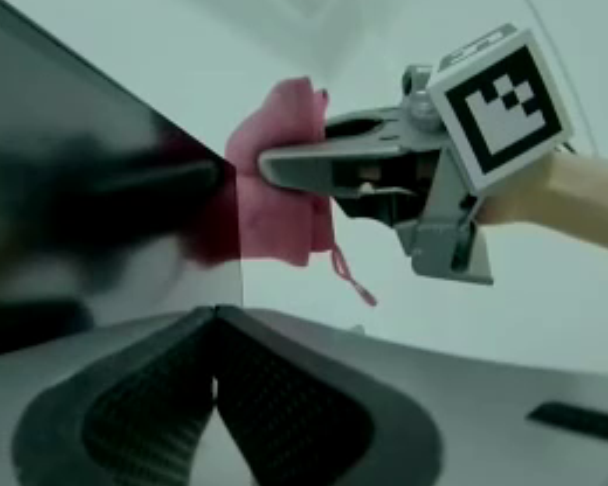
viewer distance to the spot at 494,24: 68.3 cm
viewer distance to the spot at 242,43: 54.8 cm
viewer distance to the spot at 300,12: 78.0 cm
